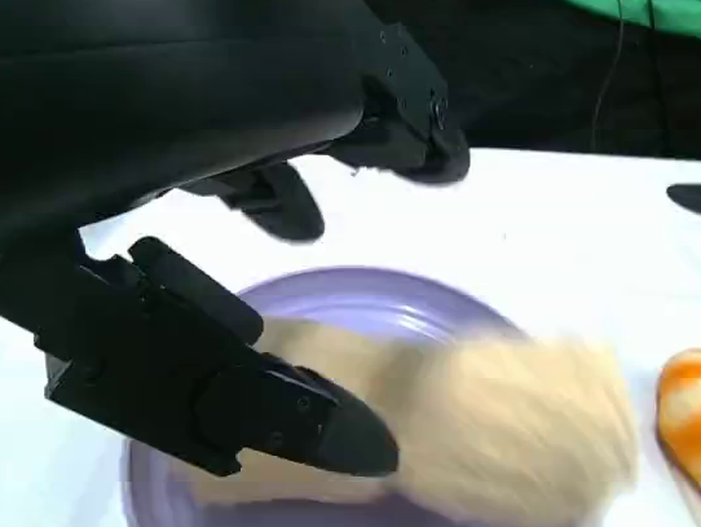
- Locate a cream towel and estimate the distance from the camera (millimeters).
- column 507, row 429, 170 mm
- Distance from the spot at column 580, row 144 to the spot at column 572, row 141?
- 13 mm
